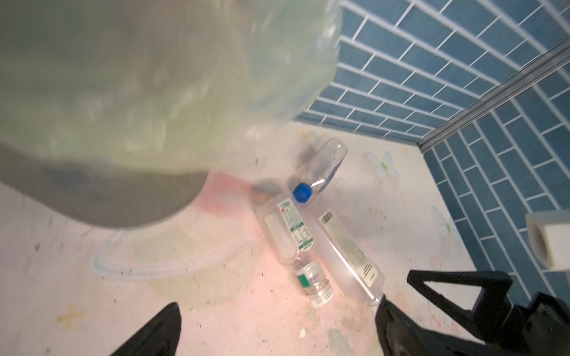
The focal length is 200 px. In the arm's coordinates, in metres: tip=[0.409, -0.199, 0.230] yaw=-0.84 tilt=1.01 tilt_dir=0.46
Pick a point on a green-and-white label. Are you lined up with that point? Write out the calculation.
Green-and-white label: pixel (291, 217)
Where the gripper would land, going straight down: (211, 310)
Offset right in the picture: about 0.092 m
Offset up in the picture: about 0.115 m
Picture right, in the arm's axes = (cos(yaw), sin(yaw)) = (cos(-0.84), sin(-0.84)) = (0.667, -0.745)
Picture up, in the arm's axes = (-sin(yaw), cos(yaw)) = (0.745, 0.667)
Move = offset right * picture right + offset up * picture up = 0.092 * (0.667, -0.745) + 0.115 * (0.745, 0.667) = (0.147, 0.008) m
Goal = tip + move = (0.409, -0.199) + (0.147, 0.008) = (0.556, -0.191) m
Distance to move = sqrt(0.147^2 + 0.008^2) = 0.147 m
Lined up (within 0.02 m)? 0.147 >= 0.02, so no
